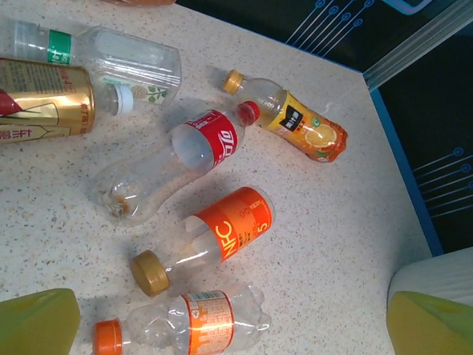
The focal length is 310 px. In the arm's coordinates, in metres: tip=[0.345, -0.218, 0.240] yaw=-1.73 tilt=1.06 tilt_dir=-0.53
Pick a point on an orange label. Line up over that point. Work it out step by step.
Orange label: at (239, 218)
Where the gripper would land: (100, 332)
Offset right in the picture ≈ 0.111 m
Offset up in the picture ≈ 0.110 m
Picture right, in the arm's axes = (cos(yaw), sin(yaw)) = (cos(-1.73), sin(-1.73)) = (-0.159, -0.987)
Picture up, in the arm's axes = (-sin(yaw), cos(yaw)) = (0.987, -0.159)
Move = offset right × picture right + offset up × picture up = 0.111 × (-0.159, -0.987) + 0.110 × (0.987, -0.159) = (0.091, -0.127) m
New position = tip + move = (0.345, -0.218) + (0.091, -0.127) = (0.436, -0.345) m
Distance to move = √(0.091² + (-0.127)²) = 0.156 m
Lined up before the move (within 0.02 m)? 0.156 ≥ 0.02, so no
